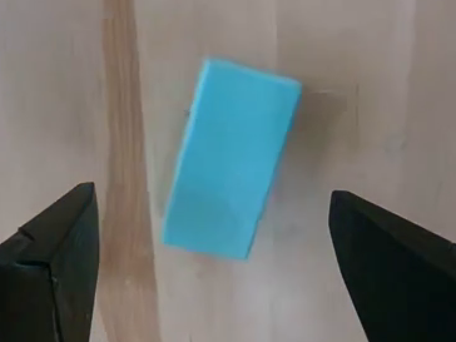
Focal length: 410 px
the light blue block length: 2.3 inches
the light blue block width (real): 1.2 inches
